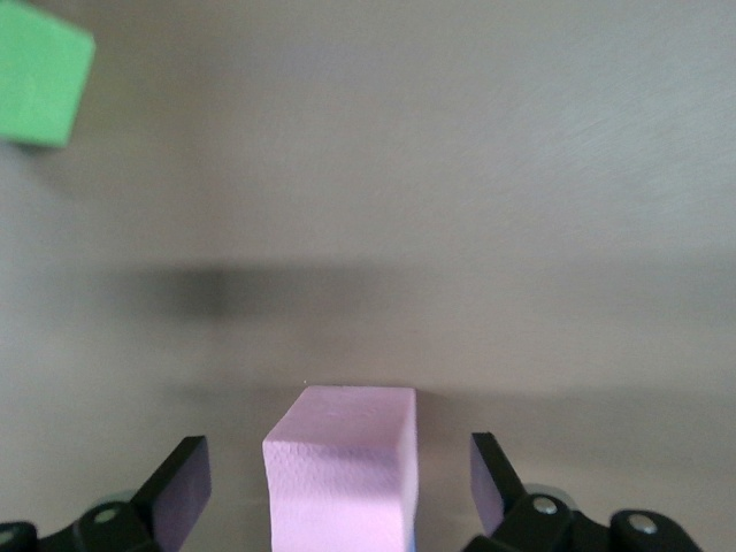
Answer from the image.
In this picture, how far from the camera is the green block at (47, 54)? 0.230 meters.
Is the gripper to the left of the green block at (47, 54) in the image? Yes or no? No.
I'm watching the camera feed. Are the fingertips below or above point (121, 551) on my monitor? Above.
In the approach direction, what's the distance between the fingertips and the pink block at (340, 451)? 0.009 meters.
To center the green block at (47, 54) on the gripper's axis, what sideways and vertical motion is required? Left by 0.156 meters / up by 0.167 meters.
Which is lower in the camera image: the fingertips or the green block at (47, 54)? The fingertips.
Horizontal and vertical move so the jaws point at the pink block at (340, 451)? Left by 0.001 meters / down by 0.009 meters.
